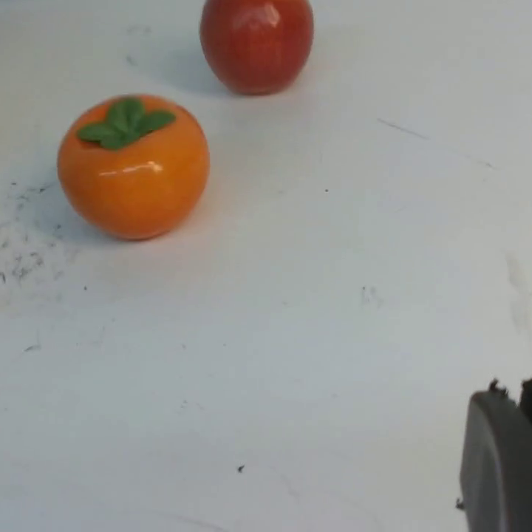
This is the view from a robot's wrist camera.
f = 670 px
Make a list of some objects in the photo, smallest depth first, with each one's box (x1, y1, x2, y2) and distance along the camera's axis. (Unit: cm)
- orange persimmon: [57, 95, 209, 240], 33.0 cm
- red apple: [200, 0, 313, 95], 43.5 cm

